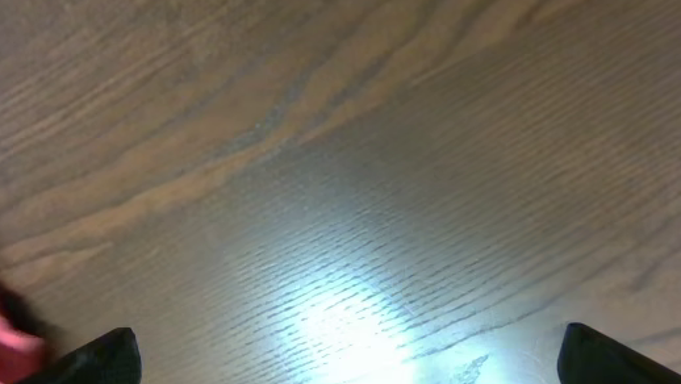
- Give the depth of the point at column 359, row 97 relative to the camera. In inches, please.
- roughly 9.9 inches
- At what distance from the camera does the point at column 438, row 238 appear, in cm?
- roughly 26.6 centimeters
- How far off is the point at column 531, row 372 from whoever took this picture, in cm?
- roughly 28.0 centimeters
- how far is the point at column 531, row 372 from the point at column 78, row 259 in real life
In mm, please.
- roughly 314 millimeters
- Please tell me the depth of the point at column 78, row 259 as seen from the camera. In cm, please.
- roughly 28.6 centimeters
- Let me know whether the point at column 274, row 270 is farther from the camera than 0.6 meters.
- no
